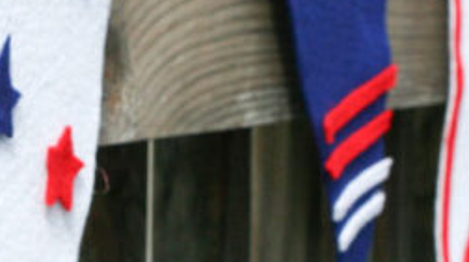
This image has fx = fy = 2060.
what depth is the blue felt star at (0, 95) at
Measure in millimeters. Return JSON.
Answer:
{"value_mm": 829}
